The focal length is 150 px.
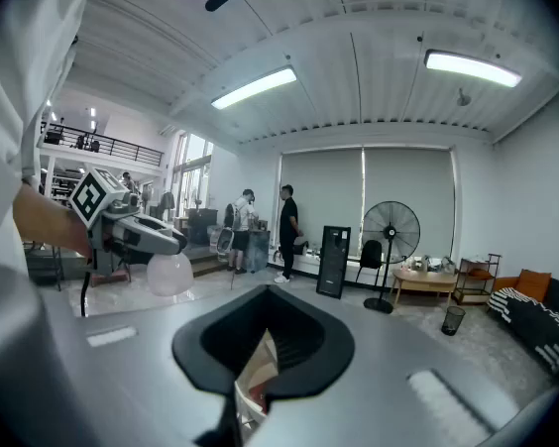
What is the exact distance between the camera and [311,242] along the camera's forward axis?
297.4cm

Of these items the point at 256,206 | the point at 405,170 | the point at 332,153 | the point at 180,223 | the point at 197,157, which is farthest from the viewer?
the point at 197,157

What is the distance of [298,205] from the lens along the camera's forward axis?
10.052 ft

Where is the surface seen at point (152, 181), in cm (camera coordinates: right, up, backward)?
(-678.0, 216.3, -622.7)

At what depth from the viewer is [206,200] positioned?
4.116 meters

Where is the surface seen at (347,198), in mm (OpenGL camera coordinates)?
(1276, 453, -2669)

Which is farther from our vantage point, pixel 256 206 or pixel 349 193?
pixel 256 206

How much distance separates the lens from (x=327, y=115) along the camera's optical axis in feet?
7.064

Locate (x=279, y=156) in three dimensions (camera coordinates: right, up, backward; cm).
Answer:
(2.4, 150.4, -314.8)

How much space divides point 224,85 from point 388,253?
314.7cm

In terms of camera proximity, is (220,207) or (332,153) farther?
(220,207)

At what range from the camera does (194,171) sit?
195.79 inches

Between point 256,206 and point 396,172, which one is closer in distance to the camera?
point 396,172

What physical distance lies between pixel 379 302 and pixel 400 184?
6.452ft

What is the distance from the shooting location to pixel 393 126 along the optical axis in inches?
77.05

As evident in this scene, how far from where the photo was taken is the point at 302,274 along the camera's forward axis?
2.885 metres

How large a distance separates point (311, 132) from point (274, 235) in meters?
2.225

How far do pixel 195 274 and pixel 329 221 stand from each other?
8.474ft

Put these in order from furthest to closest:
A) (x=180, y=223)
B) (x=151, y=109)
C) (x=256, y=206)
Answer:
(x=180, y=223), (x=256, y=206), (x=151, y=109)

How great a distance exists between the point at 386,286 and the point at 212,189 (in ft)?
15.204

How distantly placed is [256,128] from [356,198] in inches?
96.23

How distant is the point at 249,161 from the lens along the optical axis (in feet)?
11.178

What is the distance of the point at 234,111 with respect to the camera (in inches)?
85.75
